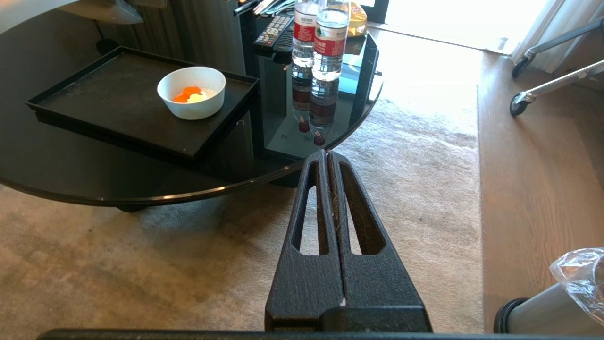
Of the two, the surface at (373, 52) and the dish near (191, 92), the farther is the surface at (373, 52).
distance from the surface at (541, 30) to the dish near (191, 92) is roughly 183.4 cm
Of the two, the surface at (293, 156) and the surface at (304, 61), the one nearest the camera is the surface at (293, 156).
Looking through the camera, the surface at (576, 26) is about 146.6 cm away.
